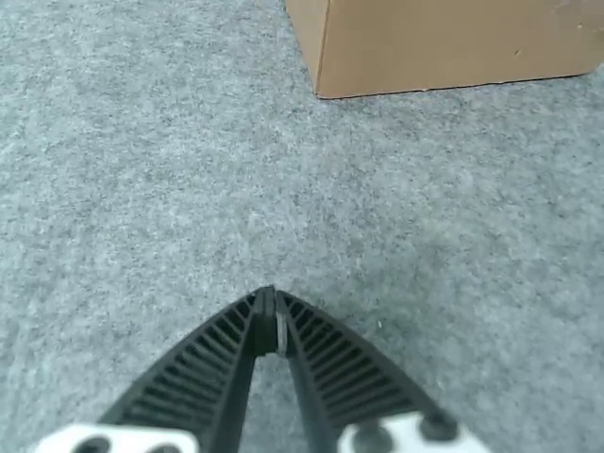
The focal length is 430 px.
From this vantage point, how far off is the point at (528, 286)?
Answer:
About 20.1 centimeters
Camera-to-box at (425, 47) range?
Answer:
About 23.3 centimeters
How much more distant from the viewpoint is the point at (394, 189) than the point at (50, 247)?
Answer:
About 3.1 centimeters
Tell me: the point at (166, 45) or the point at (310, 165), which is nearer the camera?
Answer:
The point at (310, 165)
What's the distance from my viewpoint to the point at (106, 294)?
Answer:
About 18.4 centimeters
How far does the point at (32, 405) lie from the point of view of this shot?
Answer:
About 16.0 centimeters
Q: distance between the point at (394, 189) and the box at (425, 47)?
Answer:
About 8.1 centimeters
